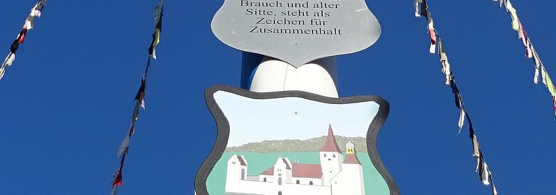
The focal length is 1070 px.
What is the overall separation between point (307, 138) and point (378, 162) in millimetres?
589

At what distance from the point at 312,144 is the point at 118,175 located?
87.2 inches

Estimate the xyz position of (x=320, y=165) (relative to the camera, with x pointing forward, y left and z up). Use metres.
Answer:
(8.35, -0.33, -0.53)

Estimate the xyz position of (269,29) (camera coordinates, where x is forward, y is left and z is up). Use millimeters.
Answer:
(9400, 76, 593)

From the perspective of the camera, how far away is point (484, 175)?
9152mm

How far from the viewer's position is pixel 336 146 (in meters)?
8.46

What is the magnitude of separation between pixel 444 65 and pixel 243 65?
1.82m

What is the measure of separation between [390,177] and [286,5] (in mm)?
2093

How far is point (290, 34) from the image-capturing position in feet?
30.8

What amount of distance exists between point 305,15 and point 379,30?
0.67 meters

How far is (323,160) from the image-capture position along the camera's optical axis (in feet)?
27.5

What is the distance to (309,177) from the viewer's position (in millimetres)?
8270

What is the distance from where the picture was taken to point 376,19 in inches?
376

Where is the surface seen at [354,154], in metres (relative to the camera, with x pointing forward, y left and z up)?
(8.42, -0.60, -0.44)

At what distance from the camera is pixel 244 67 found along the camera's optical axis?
9799 millimetres

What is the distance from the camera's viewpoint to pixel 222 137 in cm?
846

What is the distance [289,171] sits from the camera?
829cm

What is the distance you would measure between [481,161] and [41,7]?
404 centimetres
